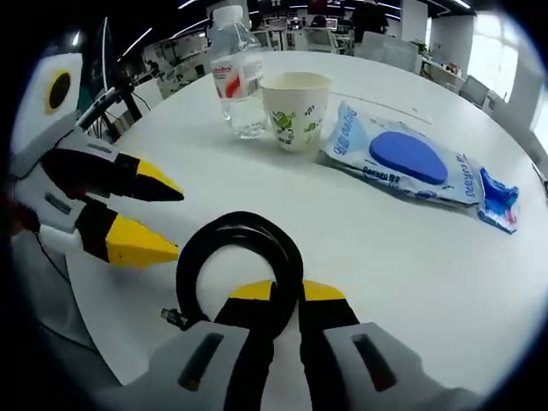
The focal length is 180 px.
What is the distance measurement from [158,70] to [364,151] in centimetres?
532.5

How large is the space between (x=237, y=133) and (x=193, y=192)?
9.9 centimetres

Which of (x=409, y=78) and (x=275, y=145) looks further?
(x=409, y=78)

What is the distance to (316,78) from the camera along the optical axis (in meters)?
0.161

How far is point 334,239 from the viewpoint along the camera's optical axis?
0.459 ft

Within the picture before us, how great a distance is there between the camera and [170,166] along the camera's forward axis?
0.216 m

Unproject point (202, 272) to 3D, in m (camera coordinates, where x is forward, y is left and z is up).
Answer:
(0.130, 0.067, -0.060)

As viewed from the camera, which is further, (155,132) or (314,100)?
(155,132)

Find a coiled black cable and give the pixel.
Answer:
[240,257]

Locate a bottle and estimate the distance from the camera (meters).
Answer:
[237,73], 0.150 meters

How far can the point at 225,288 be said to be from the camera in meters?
0.122

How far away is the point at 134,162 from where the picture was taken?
4.20 inches

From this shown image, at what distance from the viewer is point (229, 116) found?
0.202 m

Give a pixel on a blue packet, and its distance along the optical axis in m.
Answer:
[411,158], 0.169 m

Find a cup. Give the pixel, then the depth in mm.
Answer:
(295, 110), 153 mm

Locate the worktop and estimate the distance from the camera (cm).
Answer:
[257,197], 17.1 cm

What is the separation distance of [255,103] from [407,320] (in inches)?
10.29

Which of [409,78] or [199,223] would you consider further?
[409,78]

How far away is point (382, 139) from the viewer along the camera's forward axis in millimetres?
190

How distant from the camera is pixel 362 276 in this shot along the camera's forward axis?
11.9 centimetres

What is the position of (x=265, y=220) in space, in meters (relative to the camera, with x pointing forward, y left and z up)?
(0.148, 0.015, -0.017)

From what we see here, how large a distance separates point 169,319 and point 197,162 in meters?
0.185
